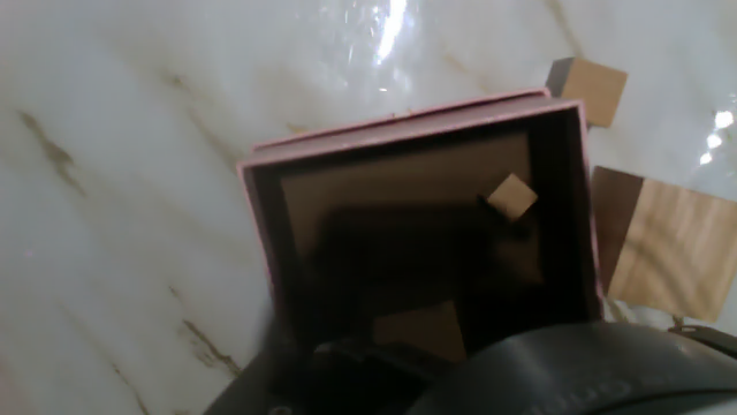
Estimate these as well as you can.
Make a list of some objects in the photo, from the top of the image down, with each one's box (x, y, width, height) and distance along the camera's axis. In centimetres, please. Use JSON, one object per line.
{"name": "wooden cube", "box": [547, 58, 81, 69], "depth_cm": 26.5}
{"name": "pink box", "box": [237, 89, 365, 264], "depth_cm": 30.0}
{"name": "wooden cube", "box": [592, 167, 145, 155], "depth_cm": 25.0}
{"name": "wooden cube", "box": [487, 173, 51, 48], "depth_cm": 27.3}

